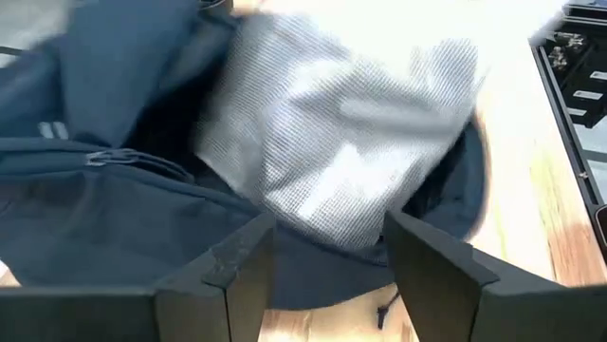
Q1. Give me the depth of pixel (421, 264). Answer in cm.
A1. It's about 7.9 centimetres away.

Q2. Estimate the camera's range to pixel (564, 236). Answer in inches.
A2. Estimated at 11.9 inches.

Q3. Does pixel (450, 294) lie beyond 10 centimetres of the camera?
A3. no

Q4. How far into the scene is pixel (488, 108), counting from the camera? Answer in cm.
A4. Depth: 41.8 centimetres.

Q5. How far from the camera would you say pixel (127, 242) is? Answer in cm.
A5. I'd say 20.9 centimetres.

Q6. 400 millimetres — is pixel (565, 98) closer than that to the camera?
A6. no

